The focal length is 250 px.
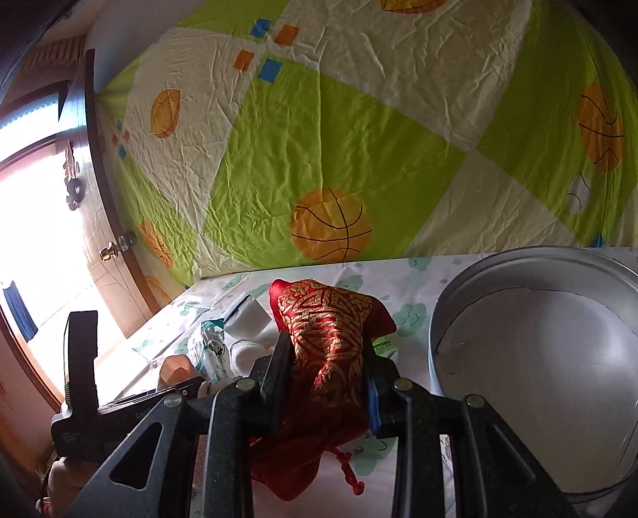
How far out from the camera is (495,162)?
0.268 m

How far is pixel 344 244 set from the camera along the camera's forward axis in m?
0.431

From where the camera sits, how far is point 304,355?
9.7cm

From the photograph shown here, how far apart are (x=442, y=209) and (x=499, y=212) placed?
0.100 metres

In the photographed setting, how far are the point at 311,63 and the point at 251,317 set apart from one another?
1.251 ft

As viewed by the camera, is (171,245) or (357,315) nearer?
(357,315)

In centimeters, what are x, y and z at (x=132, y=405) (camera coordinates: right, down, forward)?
(-13.5, 9.4, 11.6)

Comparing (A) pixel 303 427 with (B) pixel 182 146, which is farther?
(B) pixel 182 146

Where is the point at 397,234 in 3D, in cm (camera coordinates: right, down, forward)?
(12.6, -6.6, 39.4)

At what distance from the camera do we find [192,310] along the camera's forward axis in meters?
0.480

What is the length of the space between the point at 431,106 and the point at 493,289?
0.825ft

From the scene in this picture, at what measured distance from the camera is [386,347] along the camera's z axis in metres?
0.214

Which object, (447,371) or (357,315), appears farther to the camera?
(447,371)

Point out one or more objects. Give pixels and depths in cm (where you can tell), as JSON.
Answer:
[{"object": "open tin", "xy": [534, 358]}, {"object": "red pouch", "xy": [330, 330], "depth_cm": 10.2}]

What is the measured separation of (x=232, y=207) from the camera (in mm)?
456

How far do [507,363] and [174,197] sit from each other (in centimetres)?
68.0

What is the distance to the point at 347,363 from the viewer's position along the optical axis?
0.293 ft

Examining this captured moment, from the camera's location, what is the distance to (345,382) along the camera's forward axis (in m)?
0.086
